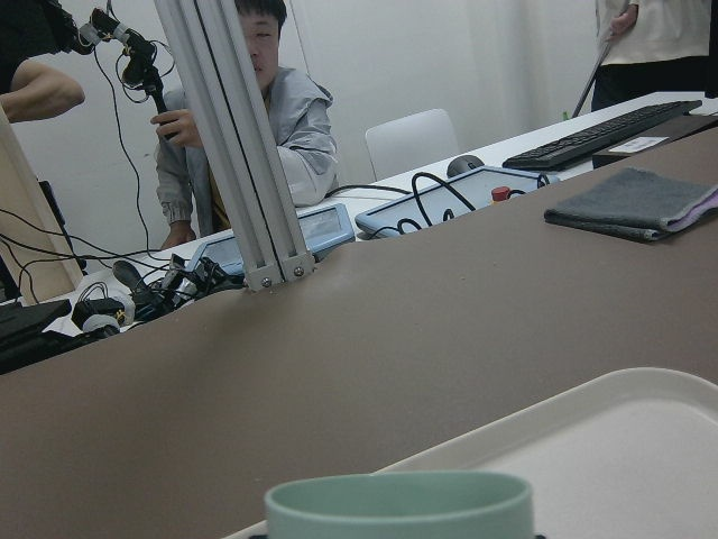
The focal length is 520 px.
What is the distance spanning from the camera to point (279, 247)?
507 mm

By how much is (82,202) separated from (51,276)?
1.367 m

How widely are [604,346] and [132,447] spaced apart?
0.983ft

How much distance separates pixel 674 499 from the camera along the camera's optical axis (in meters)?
0.209

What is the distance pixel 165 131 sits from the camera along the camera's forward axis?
47.76 inches

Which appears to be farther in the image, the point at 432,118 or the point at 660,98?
the point at 432,118

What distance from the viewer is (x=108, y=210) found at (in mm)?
2270

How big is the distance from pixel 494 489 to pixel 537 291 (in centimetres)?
24.3

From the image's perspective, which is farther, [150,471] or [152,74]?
[152,74]

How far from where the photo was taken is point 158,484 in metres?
0.294

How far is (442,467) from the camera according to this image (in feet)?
0.816

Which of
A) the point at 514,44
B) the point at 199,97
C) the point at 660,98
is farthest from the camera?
the point at 514,44

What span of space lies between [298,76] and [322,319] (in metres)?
1.073

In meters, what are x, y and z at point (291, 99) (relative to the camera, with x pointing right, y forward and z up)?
(-0.171, 1.305, 0.433)

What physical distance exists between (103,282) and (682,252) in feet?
3.326

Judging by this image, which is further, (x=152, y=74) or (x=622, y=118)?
(x=622, y=118)

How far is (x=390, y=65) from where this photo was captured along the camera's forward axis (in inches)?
95.05

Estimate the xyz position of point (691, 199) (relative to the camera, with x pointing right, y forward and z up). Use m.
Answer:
(0.292, 0.458, 0.065)

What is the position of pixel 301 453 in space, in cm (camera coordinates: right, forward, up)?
(-3.2, 28.9, -10.0)

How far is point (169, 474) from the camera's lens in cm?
30.0

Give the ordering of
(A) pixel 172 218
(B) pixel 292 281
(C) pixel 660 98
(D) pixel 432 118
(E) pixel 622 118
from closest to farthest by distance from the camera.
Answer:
(B) pixel 292 281
(E) pixel 622 118
(C) pixel 660 98
(A) pixel 172 218
(D) pixel 432 118

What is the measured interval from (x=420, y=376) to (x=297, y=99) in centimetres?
110.2

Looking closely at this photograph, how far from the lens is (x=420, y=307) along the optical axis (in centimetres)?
41.5
